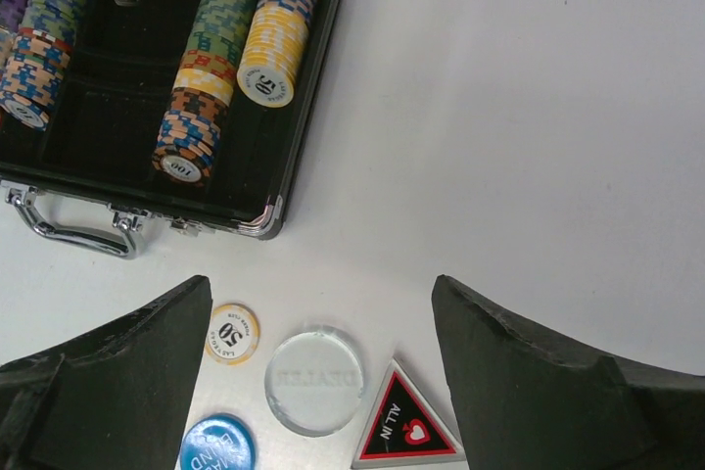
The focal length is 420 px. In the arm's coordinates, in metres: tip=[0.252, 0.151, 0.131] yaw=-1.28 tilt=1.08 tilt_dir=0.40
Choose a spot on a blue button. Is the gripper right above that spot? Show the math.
Blue button: pixel (217, 445)
Spot straight below the gripper: (364, 294)
Offset right in the picture ≈ -0.094 m
Offset up in the picture ≈ -0.096 m
Picture right, in the arm's axes = (cos(yaw), sin(yaw)) = (cos(-1.28), sin(-1.28)) = (0.287, -0.958)
Picture up, in the arm's axes = (-sin(yaw), cos(yaw)) = (0.958, 0.287)
Move = offset right × picture right + offset up × picture up = -0.094 × (0.287, -0.958) + (-0.096) × (0.958, 0.287) = (-0.119, 0.062) m
Target = tip + move = (0.252, 0.151) + (-0.119, 0.062) = (0.133, 0.213) m
Length of the move = √((-0.119)² + 0.062²) = 0.134 m
Lined up (within 0.02 m)? 0.134 ≥ 0.02, so no
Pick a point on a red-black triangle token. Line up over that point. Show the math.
Red-black triangle token: pixel (407, 438)
Spot straight below the gripper: (364, 294)
Offset right in the picture ≈ 0.026 m
Offset up in the picture ≈ -0.085 m
Picture right, in the arm's axes = (cos(yaw), sin(yaw)) = (cos(-1.28), sin(-1.28)) = (0.287, -0.958)
Picture up, in the arm's axes = (-sin(yaw), cos(yaw)) = (0.958, 0.287)
Move = offset right × picture right + offset up × picture up = 0.026 × (0.287, -0.958) + (-0.085) × (0.958, 0.287) = (-0.074, -0.049) m
Target = tip + move = (0.252, 0.151) + (-0.074, -0.049) = (0.178, 0.102) m
Length of the move = √((-0.074)² + (-0.049)²) = 0.089 m
Lined up before moving (within 0.02 m)? 0.089 ≥ 0.02, so no
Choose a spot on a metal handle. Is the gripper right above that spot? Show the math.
Metal handle: pixel (122, 245)
Spot straight below the gripper: (364, 294)
Offset right in the picture ≈ -0.176 m
Offset up in the picture ≈ 0.036 m
Picture right, in the arm's axes = (cos(yaw), sin(yaw)) = (cos(-1.28), sin(-1.28)) = (0.287, -0.958)
Picture up, in the arm's axes = (-sin(yaw), cos(yaw)) = (0.958, 0.287)
Move = offset right × picture right + offset up × picture up = -0.176 × (0.287, -0.958) + 0.036 × (0.958, 0.287) = (-0.016, 0.179) m
Target = tip + move = (0.252, 0.151) + (-0.016, 0.179) = (0.236, 0.330) m
Length of the move = √((-0.016)² + 0.179²) = 0.180 m
Lined up (within 0.02 m)? 0.180 ≥ 0.02, so no
